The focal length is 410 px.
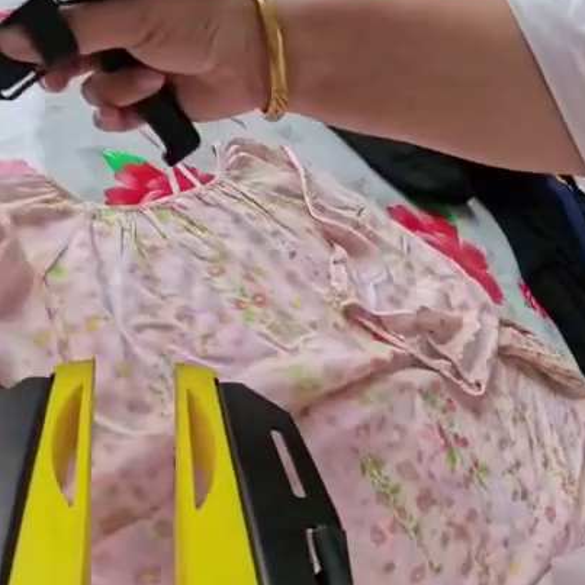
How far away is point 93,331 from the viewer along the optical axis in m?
0.249

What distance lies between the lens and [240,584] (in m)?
0.059

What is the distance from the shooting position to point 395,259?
1.499ft

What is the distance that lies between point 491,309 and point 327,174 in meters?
0.250

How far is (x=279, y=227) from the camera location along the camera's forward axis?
409 millimetres

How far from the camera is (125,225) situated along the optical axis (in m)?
0.327

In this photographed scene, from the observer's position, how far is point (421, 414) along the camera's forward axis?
332 mm

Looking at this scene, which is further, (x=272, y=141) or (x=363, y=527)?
(x=272, y=141)

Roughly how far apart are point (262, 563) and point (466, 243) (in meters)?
0.621

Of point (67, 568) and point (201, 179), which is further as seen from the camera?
point (201, 179)

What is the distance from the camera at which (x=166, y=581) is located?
0.169 metres

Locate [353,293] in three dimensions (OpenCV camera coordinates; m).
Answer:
(0.055, 0.000, 0.377)

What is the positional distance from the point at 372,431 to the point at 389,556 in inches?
3.51

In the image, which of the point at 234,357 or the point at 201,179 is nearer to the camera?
the point at 234,357

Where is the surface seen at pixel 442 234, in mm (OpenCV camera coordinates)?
(214, -84, 585)

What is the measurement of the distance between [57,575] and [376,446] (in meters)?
0.272

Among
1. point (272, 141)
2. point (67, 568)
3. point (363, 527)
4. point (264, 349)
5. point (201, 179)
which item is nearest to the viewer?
point (67, 568)

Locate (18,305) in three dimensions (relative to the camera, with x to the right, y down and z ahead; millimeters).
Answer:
(-185, 3, 236)

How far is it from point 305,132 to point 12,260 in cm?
48.2

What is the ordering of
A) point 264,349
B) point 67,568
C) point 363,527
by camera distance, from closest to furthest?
point 67,568, point 363,527, point 264,349

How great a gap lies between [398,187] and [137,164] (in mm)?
386

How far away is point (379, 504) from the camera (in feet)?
0.874

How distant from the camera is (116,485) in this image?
175 mm
